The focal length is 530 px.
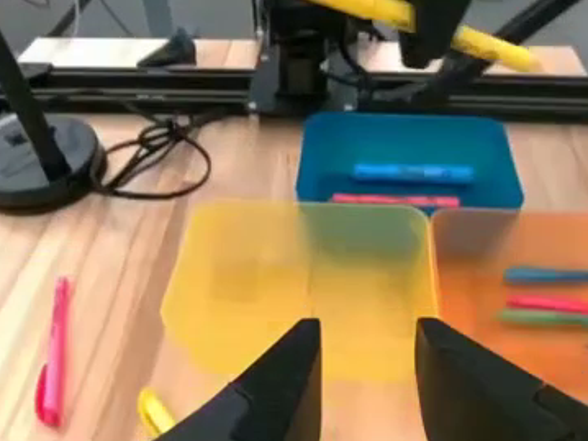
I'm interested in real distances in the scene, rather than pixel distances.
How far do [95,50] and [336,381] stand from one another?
1.964 ft

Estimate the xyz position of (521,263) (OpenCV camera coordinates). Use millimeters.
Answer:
(194, 36, 439)

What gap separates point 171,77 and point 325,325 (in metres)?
0.404

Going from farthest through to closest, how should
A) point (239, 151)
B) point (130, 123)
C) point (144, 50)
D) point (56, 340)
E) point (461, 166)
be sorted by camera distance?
point (144, 50), point (130, 123), point (239, 151), point (461, 166), point (56, 340)

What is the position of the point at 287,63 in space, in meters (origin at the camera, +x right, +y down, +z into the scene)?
(-0.006, -0.173, 0.599)

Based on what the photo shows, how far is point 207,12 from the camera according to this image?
9.092ft

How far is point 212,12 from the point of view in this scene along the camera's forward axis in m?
2.770

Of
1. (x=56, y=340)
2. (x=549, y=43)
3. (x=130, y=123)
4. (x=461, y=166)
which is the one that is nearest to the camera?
(x=56, y=340)

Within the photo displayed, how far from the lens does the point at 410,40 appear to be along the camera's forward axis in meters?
0.218

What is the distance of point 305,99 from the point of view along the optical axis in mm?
616

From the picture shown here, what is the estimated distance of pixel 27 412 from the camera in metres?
0.381

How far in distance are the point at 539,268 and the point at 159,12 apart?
6.938ft

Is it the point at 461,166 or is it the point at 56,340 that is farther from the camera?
the point at 461,166

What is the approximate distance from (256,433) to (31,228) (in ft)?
1.699

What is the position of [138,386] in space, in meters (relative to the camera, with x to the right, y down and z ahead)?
(-0.115, 0.123, 0.391)

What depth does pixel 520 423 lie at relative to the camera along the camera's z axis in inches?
2.40

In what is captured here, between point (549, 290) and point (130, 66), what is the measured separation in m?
0.586

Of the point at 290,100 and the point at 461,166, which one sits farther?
the point at 290,100

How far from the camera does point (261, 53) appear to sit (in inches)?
27.40

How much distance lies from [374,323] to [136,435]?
19.3 centimetres

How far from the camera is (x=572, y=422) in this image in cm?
6.1

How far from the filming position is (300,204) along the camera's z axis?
1.398ft

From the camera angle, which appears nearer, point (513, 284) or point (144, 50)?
point (513, 284)
